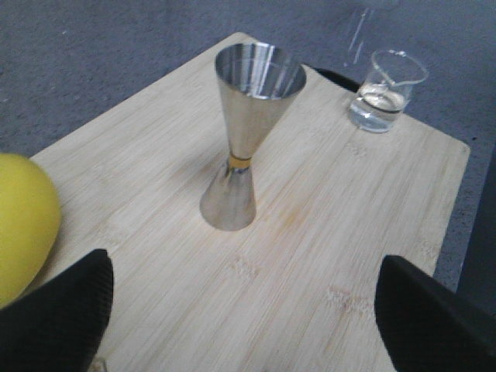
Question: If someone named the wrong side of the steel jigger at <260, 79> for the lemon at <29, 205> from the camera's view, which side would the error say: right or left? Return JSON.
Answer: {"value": "right"}

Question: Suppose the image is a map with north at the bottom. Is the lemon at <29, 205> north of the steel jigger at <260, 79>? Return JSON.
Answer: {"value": "yes"}

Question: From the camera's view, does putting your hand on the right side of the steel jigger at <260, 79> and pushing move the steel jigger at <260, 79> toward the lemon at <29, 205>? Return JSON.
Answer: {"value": "yes"}

